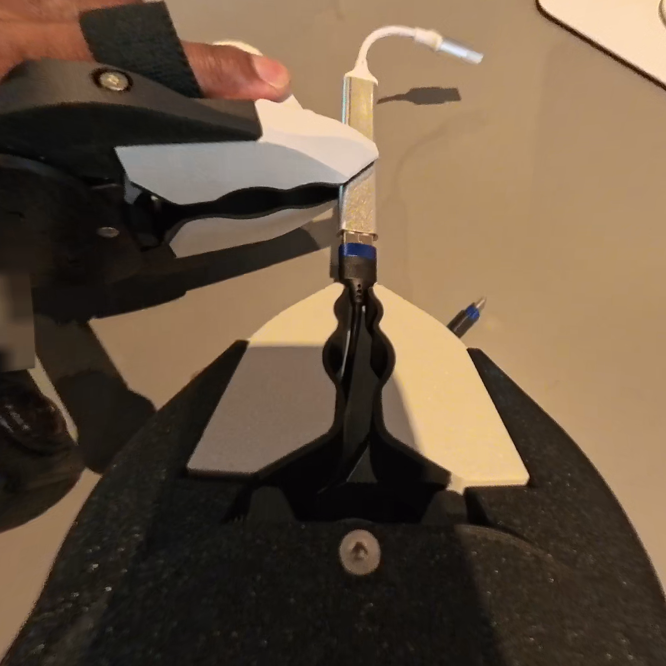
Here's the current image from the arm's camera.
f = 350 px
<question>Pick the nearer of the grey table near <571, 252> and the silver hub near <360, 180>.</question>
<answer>the silver hub</answer>
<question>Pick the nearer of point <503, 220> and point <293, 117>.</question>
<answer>point <293, 117></answer>
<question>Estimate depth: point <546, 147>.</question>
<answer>20.1 cm</answer>
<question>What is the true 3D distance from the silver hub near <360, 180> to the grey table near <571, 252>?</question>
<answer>13.0 cm</answer>
